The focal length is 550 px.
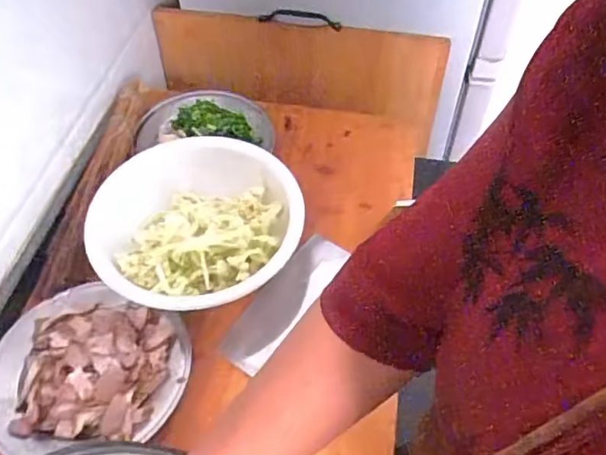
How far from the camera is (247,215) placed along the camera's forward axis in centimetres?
68.9

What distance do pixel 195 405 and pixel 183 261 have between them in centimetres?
15.7

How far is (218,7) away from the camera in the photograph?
1.179m

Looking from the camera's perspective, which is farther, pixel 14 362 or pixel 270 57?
pixel 270 57

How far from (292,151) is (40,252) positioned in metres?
0.365

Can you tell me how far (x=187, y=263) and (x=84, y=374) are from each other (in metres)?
0.154

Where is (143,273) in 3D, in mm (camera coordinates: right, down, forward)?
(-182, 52, 648)

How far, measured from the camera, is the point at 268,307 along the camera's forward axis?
70.1 centimetres

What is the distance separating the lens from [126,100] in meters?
0.855

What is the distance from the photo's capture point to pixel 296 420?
35.6 centimetres

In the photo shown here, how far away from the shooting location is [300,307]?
0.707m

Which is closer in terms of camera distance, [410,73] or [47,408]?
[47,408]

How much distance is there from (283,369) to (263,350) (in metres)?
0.364

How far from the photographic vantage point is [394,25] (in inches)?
49.64

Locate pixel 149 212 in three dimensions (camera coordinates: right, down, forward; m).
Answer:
(-0.207, -0.021, 0.759)

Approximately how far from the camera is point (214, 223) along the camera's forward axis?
65.5 centimetres

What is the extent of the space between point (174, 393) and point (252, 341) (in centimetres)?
12.6

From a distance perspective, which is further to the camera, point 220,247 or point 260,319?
point 260,319

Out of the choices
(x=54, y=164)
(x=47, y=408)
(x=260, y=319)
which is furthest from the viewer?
(x=54, y=164)

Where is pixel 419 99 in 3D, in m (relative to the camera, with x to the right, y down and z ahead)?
(0.214, -0.235, 0.990)

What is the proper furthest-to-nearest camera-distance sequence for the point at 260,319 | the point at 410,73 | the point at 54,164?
the point at 410,73 → the point at 54,164 → the point at 260,319

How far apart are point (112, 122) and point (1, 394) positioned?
0.407m

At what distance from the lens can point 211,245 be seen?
626 mm
